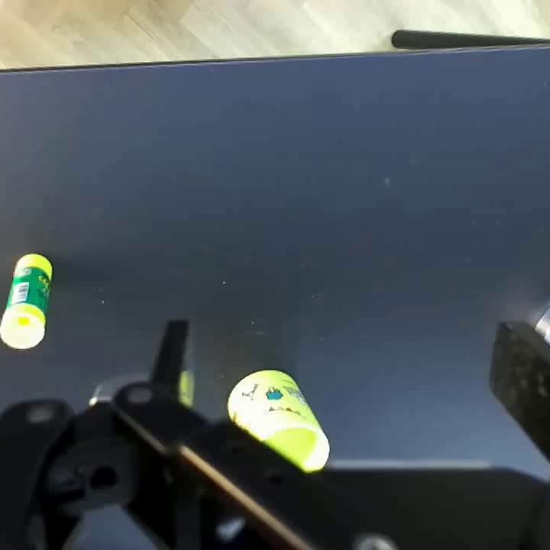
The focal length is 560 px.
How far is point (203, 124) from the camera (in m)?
0.498
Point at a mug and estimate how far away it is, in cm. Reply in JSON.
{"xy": [273, 405], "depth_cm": 57.2}
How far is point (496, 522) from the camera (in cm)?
8.4
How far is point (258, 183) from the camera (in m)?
0.534
